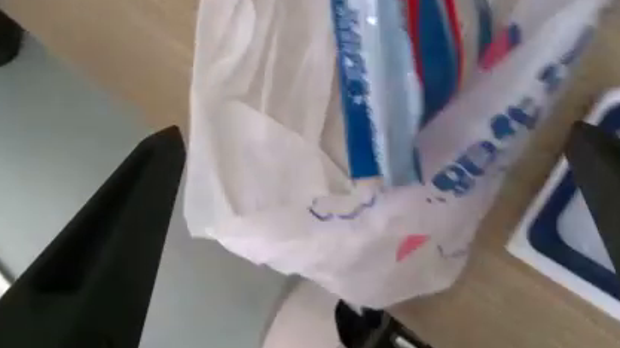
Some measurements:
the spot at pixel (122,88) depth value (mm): 462
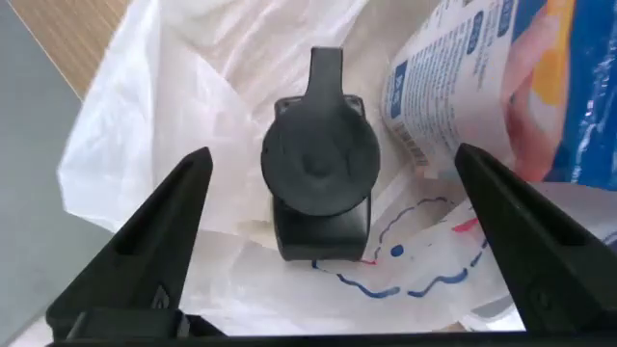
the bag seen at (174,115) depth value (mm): 150
